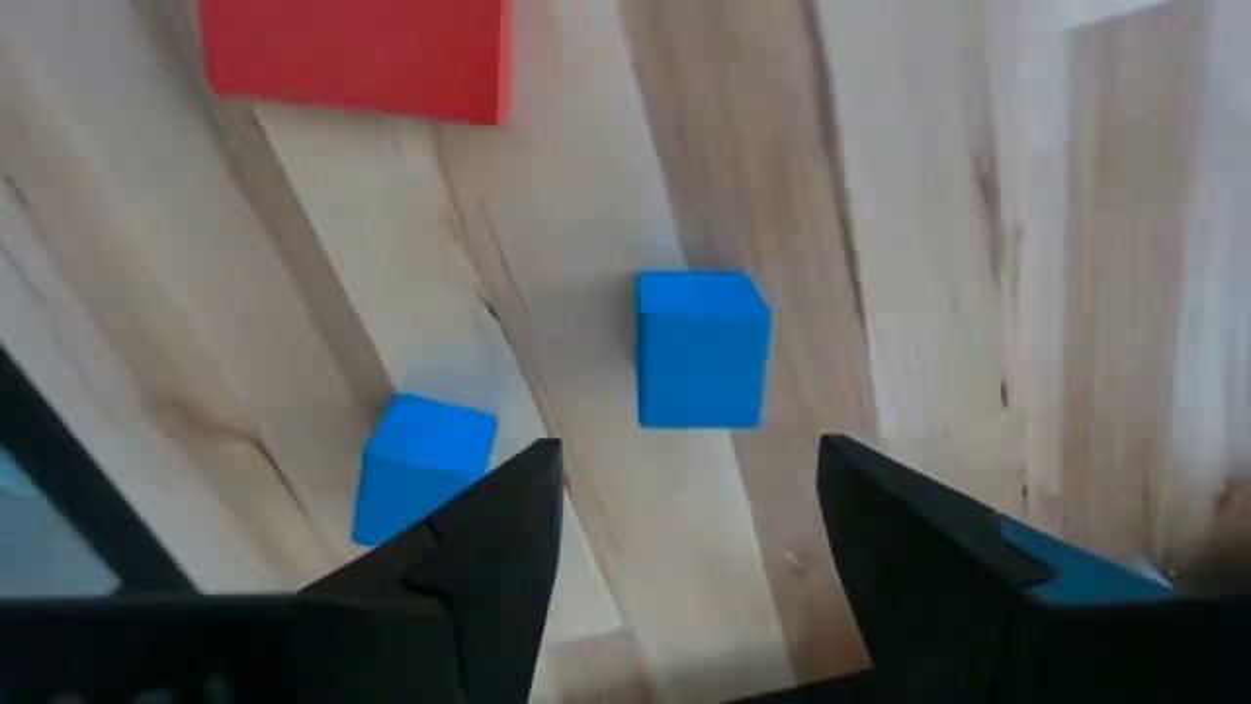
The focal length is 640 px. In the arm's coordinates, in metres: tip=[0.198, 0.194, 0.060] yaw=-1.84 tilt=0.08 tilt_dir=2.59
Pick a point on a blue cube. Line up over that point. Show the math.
Blue cube: pixel (706, 315)
Spot straight below the gripper: (688, 359)
Error right in the picture ~ 0.004 m
Error up in the picture ~ 0.011 m
Picture right, in the arm's axes = (cos(yaw), sin(yaw)) = (cos(-1.84), sin(-1.84)) = (-0.266, -0.964)
Picture up, in the arm's axes = (-sin(yaw), cos(yaw)) = (0.964, -0.266)
Move = error right * picture right + error up * picture up = 0.004 * (-0.266, -0.964) + 0.011 * (0.964, -0.266) = (0.010, -0.007) m
Goal = tip + move = (0.198, 0.194) + (0.010, -0.007) = (0.208, 0.187) m
Length of the move = sqrt(0.010**2 + (-0.007)**2) = 0.012 m
Lined up to begin with (within 0.02 m)? 0.012 < 0.02, so yes
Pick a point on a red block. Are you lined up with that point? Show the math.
Red block: pixel (411, 57)
Spot straight below the gripper: (688, 359)
Error right in the picture ~ -0.060 m
Error up in the picture ~ 0.064 m
Picture right, in the arm's axes = (cos(yaw), sin(yaw)) = (cos(-1.84), sin(-1.84)) = (-0.266, -0.964)
Picture up, in the arm's axes = (-sin(yaw), cos(yaw)) = (0.964, -0.266)
Move = error right * picture right + error up * picture up = -0.060 * (-0.266, -0.964) + 0.064 * (0.964, -0.266) = (0.078, 0.041) m
Goal = tip + move = (0.198, 0.194) + (0.078, 0.041) = (0.276, 0.235) m
Length of the move = sqrt(0.078**2 + 0.041**2) = 0.088 m
Lined up (within 0.02 m)? 0.088 >= 0.02, so no
